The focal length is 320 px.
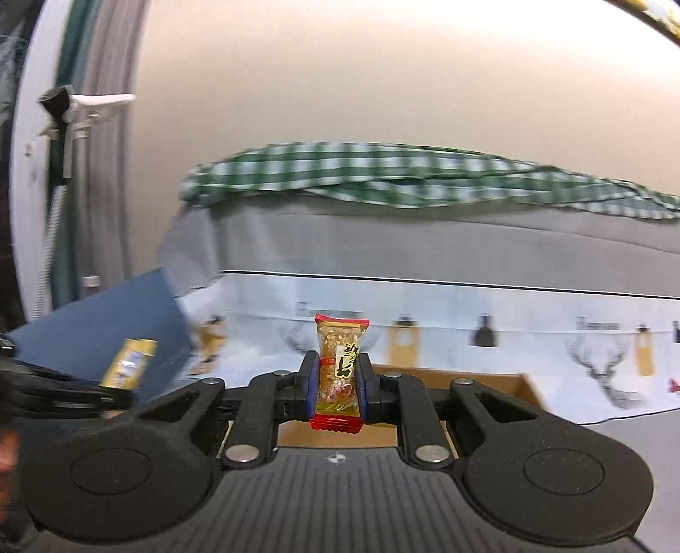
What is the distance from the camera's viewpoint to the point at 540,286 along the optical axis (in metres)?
0.589

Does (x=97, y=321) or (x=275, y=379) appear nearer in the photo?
(x=275, y=379)

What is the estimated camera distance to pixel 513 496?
0.130 feet

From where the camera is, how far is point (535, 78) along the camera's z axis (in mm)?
643

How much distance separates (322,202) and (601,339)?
2.284ft

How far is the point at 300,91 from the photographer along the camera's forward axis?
0.758 m

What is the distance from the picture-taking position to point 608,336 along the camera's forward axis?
1.751ft

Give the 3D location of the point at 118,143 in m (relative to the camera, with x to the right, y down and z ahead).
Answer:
(-0.722, -0.440, 0.805)

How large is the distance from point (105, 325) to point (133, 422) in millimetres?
472

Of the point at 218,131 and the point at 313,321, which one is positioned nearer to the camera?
the point at 313,321

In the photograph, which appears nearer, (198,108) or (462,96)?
(462,96)

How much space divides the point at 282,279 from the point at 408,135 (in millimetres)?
469

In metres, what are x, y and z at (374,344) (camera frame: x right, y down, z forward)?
(0.070, 0.137, 0.634)

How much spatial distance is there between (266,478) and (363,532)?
2.1cm

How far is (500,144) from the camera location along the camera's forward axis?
0.703 metres

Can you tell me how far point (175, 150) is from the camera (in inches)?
33.42

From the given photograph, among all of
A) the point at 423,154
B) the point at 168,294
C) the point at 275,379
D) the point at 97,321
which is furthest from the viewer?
the point at 423,154

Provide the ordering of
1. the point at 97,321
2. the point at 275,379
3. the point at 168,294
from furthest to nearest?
the point at 168,294, the point at 97,321, the point at 275,379

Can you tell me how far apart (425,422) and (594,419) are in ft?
1.969

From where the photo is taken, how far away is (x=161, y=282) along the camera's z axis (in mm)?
594

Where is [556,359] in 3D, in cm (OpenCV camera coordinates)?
(45.5, 17.2, 55.1)

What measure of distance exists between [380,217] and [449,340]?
0.282m

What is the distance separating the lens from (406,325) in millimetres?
628
